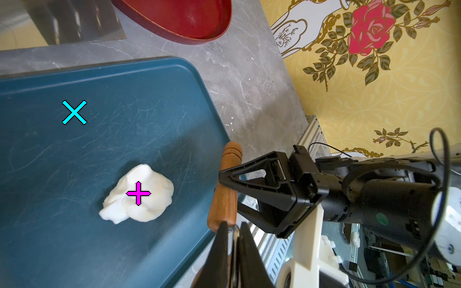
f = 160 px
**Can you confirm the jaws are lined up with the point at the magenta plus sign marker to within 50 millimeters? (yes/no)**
No

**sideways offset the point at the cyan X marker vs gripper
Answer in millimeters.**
Left 179 millimeters

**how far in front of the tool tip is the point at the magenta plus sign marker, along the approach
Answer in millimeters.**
Around 82 millimeters

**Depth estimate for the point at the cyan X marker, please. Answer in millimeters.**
Around 183 millimeters

